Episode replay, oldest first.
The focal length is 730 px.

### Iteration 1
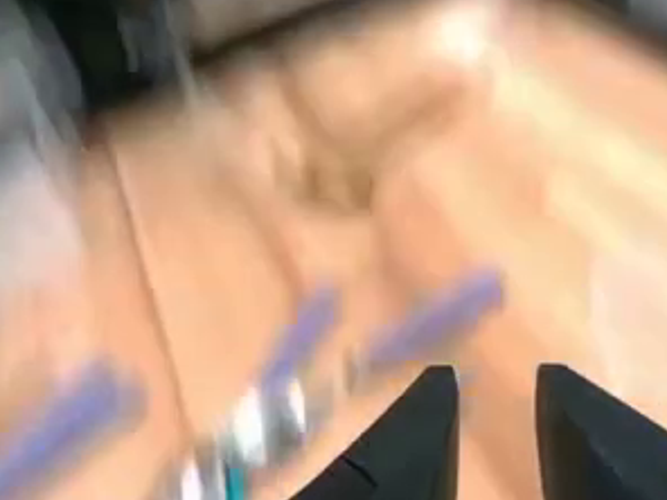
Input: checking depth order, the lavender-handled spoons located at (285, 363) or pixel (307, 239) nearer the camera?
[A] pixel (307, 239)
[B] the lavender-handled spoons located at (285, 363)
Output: B
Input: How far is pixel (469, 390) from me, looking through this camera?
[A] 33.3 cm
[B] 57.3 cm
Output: A
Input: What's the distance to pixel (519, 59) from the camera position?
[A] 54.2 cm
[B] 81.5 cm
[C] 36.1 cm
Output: A

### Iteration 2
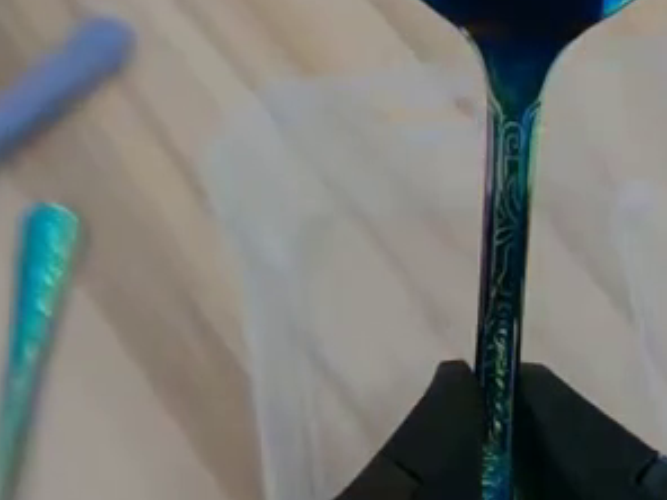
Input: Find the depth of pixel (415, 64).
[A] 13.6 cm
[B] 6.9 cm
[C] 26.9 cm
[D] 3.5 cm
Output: C

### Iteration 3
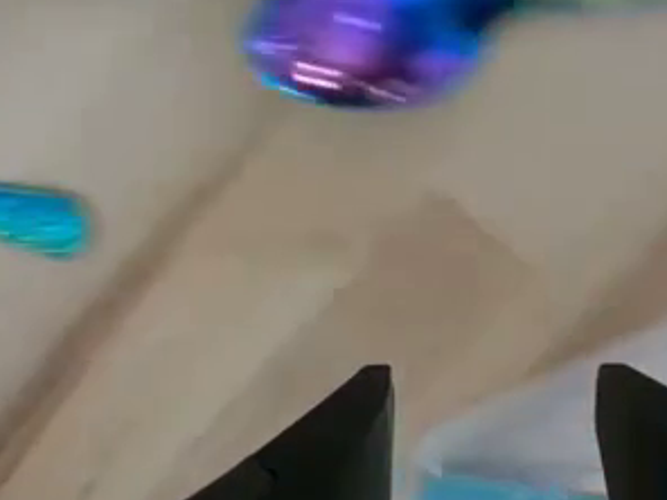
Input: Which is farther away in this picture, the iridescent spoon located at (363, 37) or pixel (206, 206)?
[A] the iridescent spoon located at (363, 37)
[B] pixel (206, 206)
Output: B
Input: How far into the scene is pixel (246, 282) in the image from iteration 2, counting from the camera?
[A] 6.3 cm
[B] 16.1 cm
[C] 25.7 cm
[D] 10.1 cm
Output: C
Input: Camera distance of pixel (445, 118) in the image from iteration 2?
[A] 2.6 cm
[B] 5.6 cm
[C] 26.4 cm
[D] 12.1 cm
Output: C
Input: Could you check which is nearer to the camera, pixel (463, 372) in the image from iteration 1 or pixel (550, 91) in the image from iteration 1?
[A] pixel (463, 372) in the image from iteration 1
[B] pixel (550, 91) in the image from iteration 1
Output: A
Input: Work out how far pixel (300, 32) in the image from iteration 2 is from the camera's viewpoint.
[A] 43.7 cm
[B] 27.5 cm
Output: B
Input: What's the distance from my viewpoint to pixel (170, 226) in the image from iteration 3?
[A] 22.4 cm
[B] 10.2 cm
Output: A
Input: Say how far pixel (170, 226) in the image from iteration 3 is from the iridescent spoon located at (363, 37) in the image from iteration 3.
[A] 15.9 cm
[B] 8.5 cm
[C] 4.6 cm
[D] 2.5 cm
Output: B
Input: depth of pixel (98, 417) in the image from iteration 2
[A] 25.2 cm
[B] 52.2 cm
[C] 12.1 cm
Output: A
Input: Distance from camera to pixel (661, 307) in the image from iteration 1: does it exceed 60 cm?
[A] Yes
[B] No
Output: B
